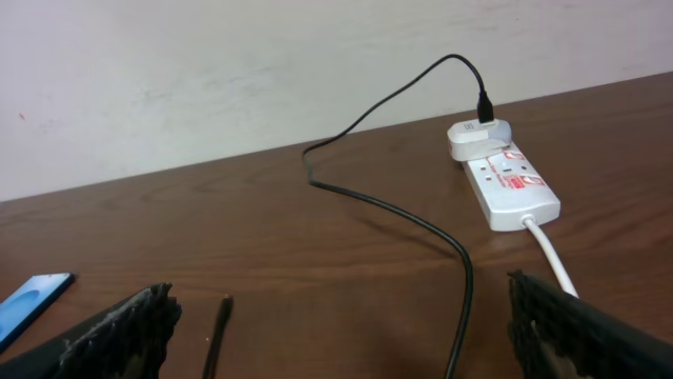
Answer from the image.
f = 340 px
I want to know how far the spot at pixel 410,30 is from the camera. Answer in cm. 52.8 centimeters.
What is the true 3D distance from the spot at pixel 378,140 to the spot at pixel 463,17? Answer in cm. 22.4 centimeters.
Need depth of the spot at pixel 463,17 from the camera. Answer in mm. 514 millimeters.
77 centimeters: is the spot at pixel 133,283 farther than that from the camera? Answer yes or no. No.
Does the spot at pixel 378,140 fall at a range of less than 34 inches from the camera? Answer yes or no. Yes.
